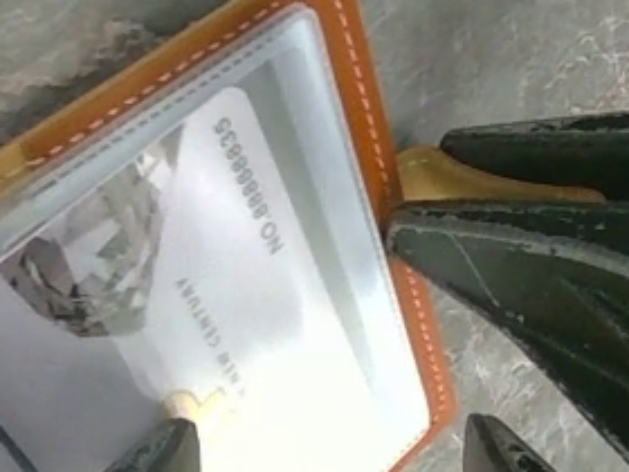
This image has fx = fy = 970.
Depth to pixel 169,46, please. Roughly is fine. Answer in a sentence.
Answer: The distance from the camera to pixel 169,46 is 14cm.
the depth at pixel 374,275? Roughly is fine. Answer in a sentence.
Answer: Seen from the camera, pixel 374,275 lies at a depth of 17cm.
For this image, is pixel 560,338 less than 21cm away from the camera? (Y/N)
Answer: Y
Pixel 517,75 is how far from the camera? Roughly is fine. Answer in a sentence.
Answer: Pixel 517,75 sits 20cm from the camera.
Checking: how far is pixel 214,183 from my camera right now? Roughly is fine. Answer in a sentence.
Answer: The camera is separated from pixel 214,183 by 14cm.
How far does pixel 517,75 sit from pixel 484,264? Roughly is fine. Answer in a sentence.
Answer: The distance separating pixel 484,264 and pixel 517,75 is roughly 5cm.
